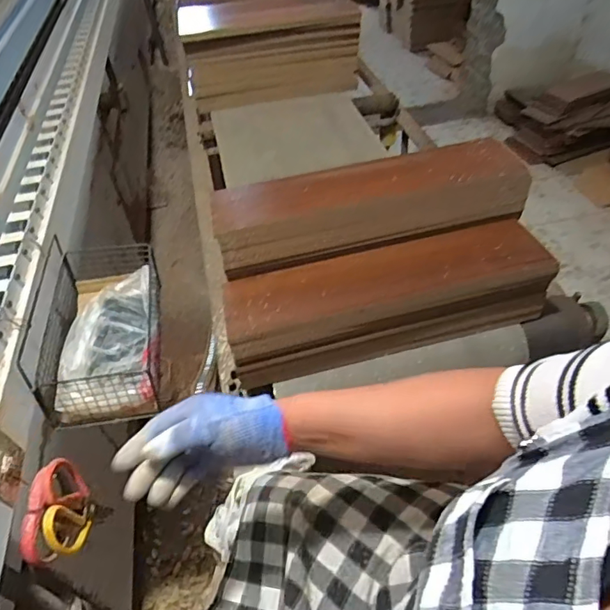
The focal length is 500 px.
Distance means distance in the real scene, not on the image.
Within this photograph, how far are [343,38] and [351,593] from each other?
4.761ft

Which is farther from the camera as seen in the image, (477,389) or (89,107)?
(89,107)

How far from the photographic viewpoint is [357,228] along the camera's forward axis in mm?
741

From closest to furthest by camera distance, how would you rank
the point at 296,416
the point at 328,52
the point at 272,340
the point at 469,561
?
1. the point at 469,561
2. the point at 296,416
3. the point at 272,340
4. the point at 328,52

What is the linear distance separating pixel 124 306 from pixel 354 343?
353 millimetres

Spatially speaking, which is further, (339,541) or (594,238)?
(594,238)

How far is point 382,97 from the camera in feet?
5.45

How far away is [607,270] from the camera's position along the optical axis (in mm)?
2045

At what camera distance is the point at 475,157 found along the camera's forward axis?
762mm

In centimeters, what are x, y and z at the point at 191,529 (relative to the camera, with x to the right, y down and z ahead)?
(-29.2, 57.8, 127.4)

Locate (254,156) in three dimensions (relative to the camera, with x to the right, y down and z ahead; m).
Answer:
(-0.135, -0.401, 1.336)

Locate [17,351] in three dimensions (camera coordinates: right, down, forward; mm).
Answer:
(-331, 53, 570)

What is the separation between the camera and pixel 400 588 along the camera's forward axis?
51.8 cm

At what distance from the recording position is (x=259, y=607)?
1.916ft

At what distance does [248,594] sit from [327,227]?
0.49 meters

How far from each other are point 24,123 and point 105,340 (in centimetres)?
62.1

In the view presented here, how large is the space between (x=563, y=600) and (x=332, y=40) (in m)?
1.54

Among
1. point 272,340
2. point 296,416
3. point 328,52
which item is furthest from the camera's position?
point 328,52

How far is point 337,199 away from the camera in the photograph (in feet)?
2.40

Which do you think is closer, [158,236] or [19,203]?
[19,203]

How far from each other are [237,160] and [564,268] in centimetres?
146.2

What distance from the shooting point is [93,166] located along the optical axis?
5.243ft

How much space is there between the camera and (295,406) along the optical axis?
447 millimetres
